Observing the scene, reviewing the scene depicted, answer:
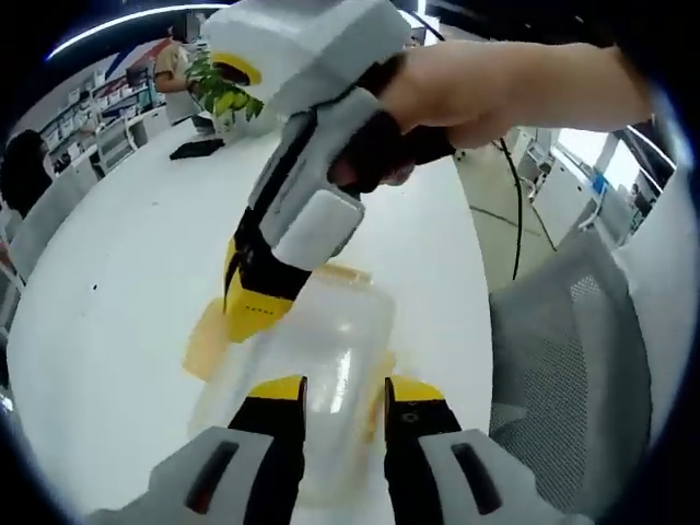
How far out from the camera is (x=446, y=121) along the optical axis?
0.073 metres

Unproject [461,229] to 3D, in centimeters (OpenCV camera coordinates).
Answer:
(18.8, -6.8, 34.4)

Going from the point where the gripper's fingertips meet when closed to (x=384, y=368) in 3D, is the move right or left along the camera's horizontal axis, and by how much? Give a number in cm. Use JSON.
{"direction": "right", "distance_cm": 3.9}

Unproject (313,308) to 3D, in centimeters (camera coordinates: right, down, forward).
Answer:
(-3.5, 4.0, 23.9)

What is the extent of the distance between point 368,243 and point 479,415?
0.817 feet

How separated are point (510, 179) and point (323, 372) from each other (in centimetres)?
345.6

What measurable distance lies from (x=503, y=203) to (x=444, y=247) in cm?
237.4

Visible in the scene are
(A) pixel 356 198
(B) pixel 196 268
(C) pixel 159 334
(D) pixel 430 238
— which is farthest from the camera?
(D) pixel 430 238

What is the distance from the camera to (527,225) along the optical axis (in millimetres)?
1790

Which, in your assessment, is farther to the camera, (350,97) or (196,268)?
(196,268)

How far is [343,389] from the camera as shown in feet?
0.625

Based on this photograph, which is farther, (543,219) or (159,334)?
(543,219)

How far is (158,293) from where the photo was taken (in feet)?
0.743

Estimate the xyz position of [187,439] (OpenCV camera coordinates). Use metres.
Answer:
(-0.153, 0.162, 0.136)

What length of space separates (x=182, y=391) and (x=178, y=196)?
366 millimetres

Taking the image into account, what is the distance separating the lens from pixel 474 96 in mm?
61

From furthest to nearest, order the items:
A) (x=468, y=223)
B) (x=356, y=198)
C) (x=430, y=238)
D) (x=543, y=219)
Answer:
1. (x=543, y=219)
2. (x=468, y=223)
3. (x=430, y=238)
4. (x=356, y=198)

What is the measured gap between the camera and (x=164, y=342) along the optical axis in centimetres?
19.2

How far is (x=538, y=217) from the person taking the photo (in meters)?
1.917

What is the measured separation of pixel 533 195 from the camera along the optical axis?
201.6 centimetres

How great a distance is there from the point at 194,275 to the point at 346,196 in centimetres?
26.2

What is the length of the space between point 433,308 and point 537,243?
2236 mm

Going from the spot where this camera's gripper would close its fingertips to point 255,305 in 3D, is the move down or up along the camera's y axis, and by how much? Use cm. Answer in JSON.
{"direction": "up", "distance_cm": 3.5}

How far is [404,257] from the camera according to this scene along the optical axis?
0.961ft

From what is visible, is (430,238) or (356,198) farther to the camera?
(430,238)

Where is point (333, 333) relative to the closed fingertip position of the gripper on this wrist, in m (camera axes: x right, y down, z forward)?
(-0.011, 0.012, 0.101)

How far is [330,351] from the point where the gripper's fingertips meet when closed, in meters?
0.094
